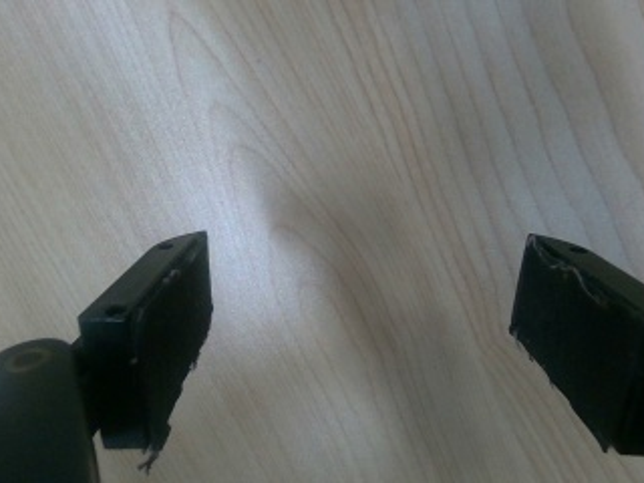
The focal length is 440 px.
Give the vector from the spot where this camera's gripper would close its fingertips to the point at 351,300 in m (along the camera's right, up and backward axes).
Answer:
(0.002, -0.014, -0.039)

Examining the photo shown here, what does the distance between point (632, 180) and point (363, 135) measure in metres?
0.09

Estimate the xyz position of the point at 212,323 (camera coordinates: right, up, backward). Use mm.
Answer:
(-39, -29, -155)

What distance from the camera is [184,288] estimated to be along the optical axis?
0.09 metres

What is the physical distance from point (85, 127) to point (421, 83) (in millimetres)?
111

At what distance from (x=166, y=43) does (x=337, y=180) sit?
2.77 inches

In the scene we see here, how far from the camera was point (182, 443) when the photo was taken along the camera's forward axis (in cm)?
16.4

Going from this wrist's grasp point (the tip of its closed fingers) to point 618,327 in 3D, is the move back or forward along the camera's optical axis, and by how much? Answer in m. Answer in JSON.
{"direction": "back", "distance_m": 0.044}

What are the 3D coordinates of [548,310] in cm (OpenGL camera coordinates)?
(4.5, -1.4, -8.7)

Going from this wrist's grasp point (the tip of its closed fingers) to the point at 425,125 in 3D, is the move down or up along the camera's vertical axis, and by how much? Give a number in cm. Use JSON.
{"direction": "up", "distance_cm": 4.4}

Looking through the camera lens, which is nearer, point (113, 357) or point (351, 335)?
point (113, 357)

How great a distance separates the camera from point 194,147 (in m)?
0.14

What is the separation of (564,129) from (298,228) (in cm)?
9.1

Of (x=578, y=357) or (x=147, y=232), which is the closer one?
(x=578, y=357)

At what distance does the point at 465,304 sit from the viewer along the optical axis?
0.15m

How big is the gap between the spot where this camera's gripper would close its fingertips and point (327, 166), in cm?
4.5

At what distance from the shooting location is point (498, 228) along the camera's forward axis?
145 millimetres

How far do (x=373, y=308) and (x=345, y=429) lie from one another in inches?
1.86

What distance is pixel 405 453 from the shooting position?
0.16 metres

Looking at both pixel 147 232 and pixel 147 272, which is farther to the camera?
pixel 147 232

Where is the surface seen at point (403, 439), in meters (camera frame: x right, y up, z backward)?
(0.030, -0.072, -0.159)

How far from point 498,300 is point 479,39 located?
8.5cm

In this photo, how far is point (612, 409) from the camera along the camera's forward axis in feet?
0.23

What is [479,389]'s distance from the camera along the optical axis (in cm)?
15.5

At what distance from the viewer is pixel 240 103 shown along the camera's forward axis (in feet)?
0.47
